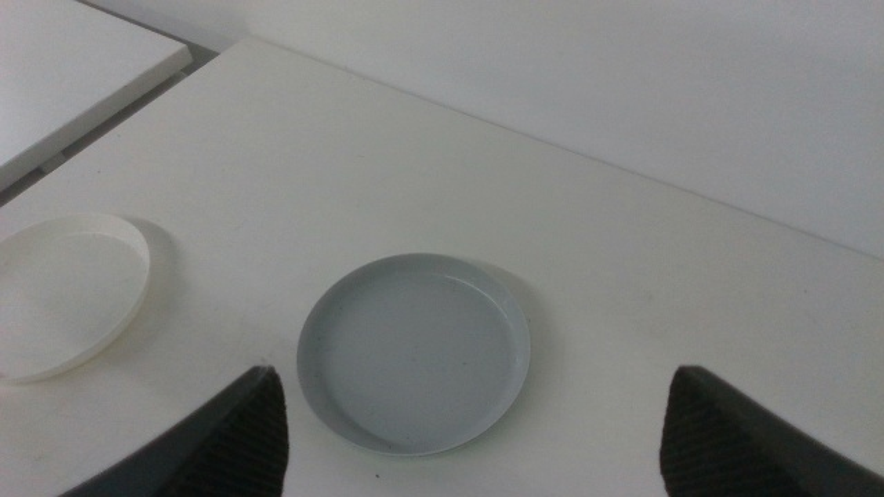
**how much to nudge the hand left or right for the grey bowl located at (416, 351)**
left by 3.0cm

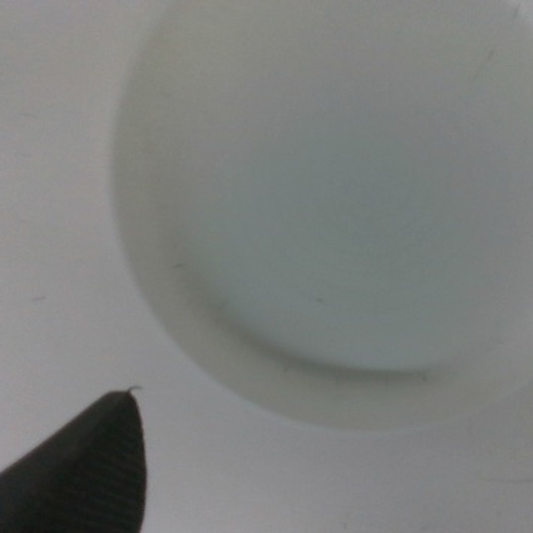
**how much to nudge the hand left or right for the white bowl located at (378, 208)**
right by 1.7cm

